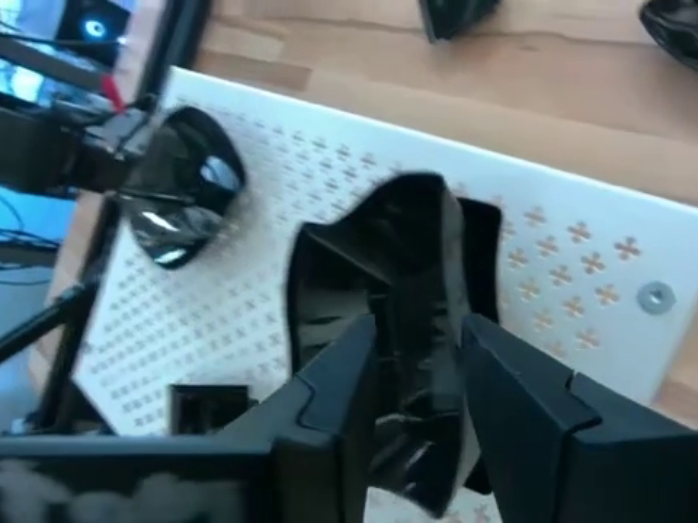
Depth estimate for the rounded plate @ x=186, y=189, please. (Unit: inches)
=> roughly 10.0 inches
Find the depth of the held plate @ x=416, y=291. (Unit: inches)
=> roughly 5.9 inches
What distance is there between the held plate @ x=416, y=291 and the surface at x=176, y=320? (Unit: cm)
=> roughly 18.5 centimetres
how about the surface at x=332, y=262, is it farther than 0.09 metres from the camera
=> yes
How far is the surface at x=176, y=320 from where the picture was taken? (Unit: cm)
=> roughly 28.7 centimetres
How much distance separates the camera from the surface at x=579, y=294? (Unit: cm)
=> roughly 15.1 centimetres
